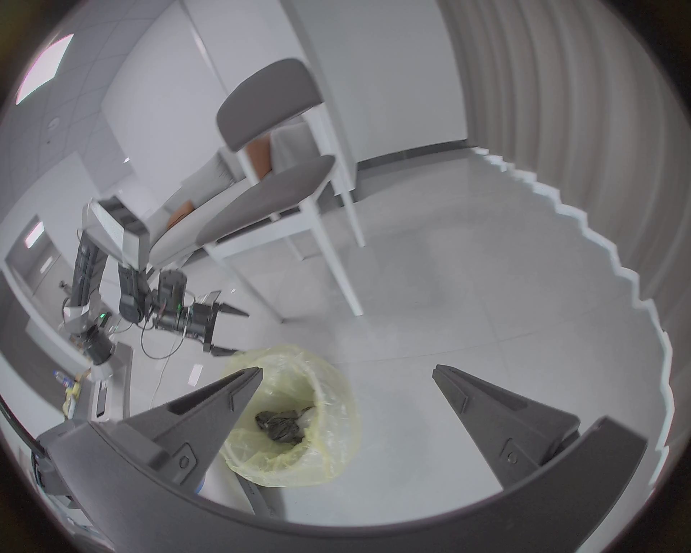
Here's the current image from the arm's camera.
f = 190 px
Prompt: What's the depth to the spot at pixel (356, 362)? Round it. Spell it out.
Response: Sixty centimetres.

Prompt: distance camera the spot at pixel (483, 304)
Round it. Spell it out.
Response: Fifty-seven centimetres.

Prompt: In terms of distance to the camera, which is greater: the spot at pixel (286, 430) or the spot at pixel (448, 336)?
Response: The spot at pixel (448, 336).

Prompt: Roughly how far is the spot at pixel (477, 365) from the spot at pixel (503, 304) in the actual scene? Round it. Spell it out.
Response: Twenty-six centimetres.

